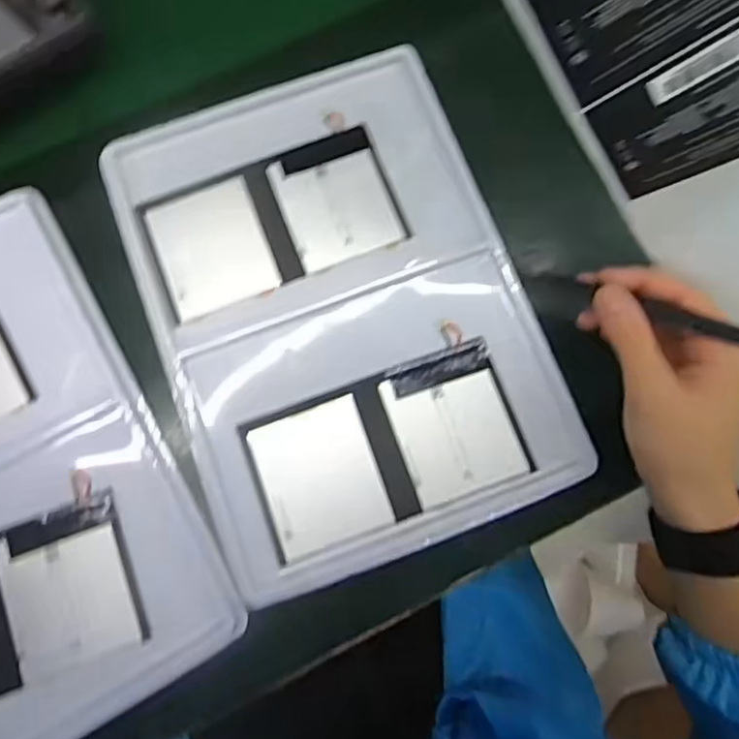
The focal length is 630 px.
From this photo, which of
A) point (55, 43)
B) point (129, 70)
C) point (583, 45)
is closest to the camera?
point (583, 45)

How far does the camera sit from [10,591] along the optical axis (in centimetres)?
38.4

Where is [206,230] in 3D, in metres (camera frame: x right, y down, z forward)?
(-0.114, -0.097, 0.420)

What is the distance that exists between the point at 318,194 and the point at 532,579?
1.391ft

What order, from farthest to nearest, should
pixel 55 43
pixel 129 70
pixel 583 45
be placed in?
pixel 129 70 > pixel 55 43 > pixel 583 45

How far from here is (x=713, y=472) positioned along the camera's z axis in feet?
1.230

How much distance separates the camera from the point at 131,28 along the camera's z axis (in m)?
0.467

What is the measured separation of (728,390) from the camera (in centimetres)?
36.3

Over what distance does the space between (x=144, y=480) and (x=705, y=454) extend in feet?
1.066

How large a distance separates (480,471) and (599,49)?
26.3cm

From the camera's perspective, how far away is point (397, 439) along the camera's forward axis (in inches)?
16.77

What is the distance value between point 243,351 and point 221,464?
7.4cm

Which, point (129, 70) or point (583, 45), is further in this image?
point (129, 70)

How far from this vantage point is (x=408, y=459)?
0.426m

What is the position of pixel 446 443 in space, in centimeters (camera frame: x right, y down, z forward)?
(4.7, 4.5, 43.0)

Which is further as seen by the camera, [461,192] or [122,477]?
[461,192]

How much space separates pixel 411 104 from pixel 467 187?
73mm

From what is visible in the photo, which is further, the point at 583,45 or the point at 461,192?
the point at 461,192

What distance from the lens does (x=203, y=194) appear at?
0.420 meters

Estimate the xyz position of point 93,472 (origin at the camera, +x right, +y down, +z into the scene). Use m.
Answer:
(-0.177, 0.065, 0.396)

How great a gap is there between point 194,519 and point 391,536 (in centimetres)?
12.6

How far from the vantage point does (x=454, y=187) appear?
442mm

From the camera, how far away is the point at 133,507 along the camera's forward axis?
0.401 meters
